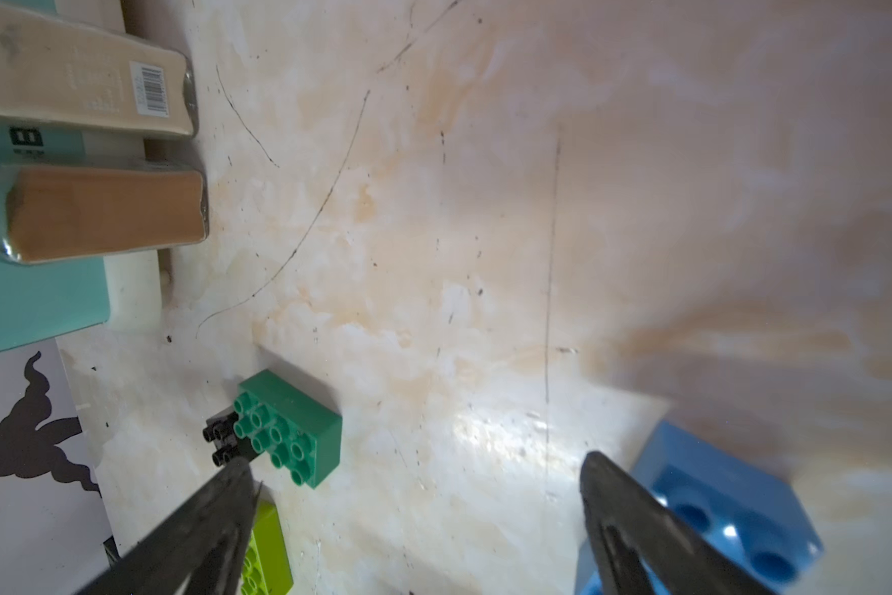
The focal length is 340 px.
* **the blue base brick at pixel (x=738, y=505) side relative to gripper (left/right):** right
